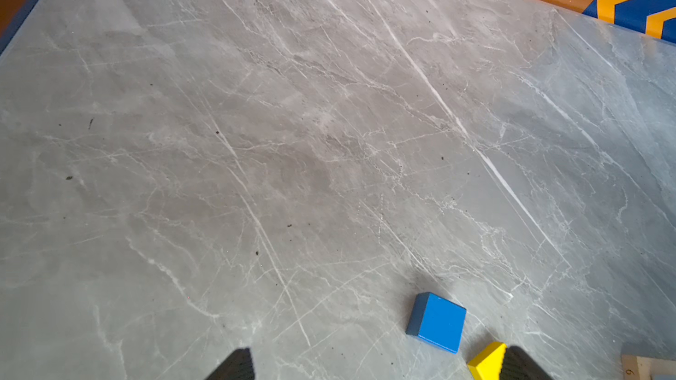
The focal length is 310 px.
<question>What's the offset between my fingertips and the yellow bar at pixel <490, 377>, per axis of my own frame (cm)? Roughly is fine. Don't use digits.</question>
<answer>right eight centimetres; down thirteen centimetres; forward eight centimetres</answer>
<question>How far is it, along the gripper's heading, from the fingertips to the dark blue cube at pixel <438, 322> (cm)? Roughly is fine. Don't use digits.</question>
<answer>nine centimetres</answer>
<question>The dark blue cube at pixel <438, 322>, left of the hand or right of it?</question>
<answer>right</answer>
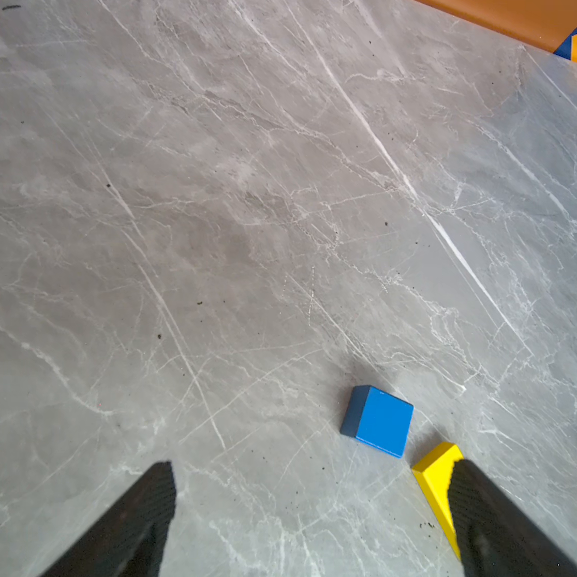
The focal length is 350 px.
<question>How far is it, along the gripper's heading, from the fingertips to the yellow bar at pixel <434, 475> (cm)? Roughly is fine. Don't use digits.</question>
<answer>eight centimetres</answer>
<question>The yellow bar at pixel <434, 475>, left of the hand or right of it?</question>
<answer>right</answer>
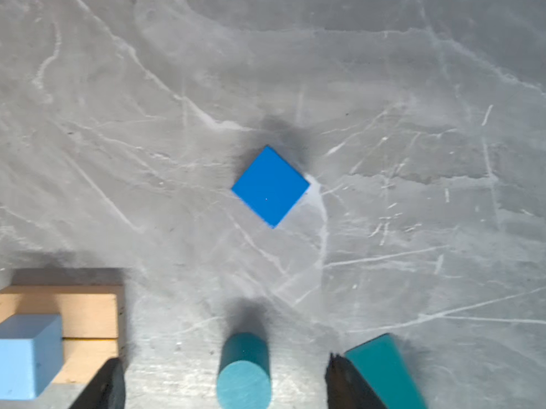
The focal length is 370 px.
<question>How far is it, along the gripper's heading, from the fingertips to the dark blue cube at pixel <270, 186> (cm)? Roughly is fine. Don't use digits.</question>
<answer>eleven centimetres</answer>
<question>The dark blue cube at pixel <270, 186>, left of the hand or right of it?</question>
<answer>right</answer>
